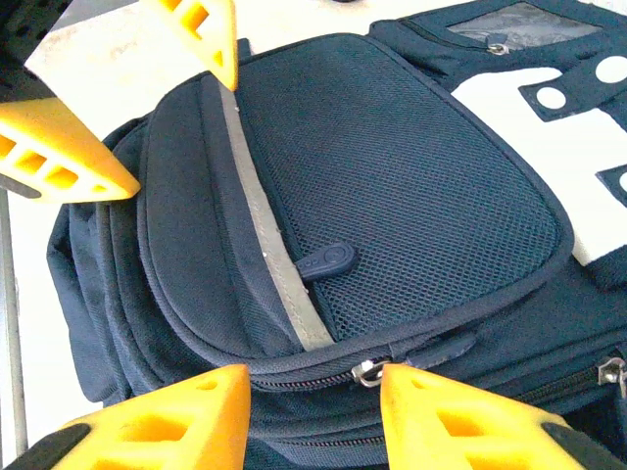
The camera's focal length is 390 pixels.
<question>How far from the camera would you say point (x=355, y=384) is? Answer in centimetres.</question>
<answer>It's about 13.0 centimetres away.</answer>
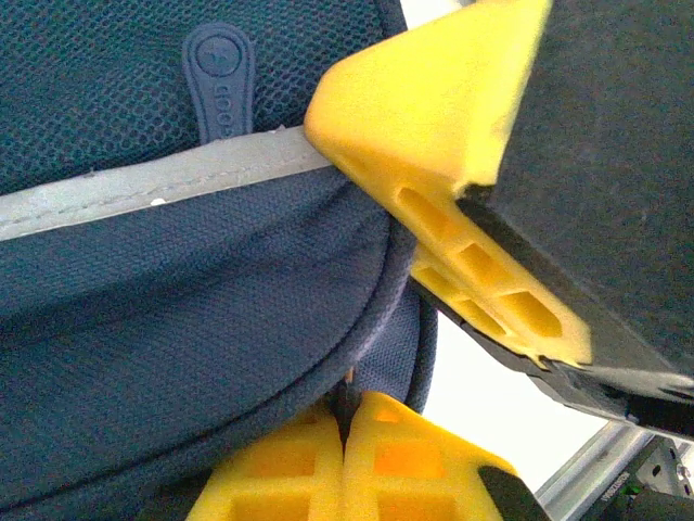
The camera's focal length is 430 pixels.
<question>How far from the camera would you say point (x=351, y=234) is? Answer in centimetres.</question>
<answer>It's about 7.4 centimetres away.</answer>
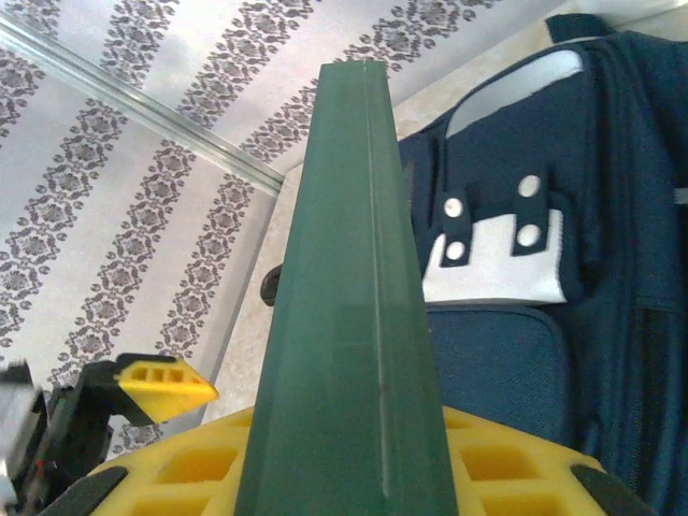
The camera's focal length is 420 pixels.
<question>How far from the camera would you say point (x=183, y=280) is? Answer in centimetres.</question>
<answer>It's about 79.6 centimetres away.</answer>
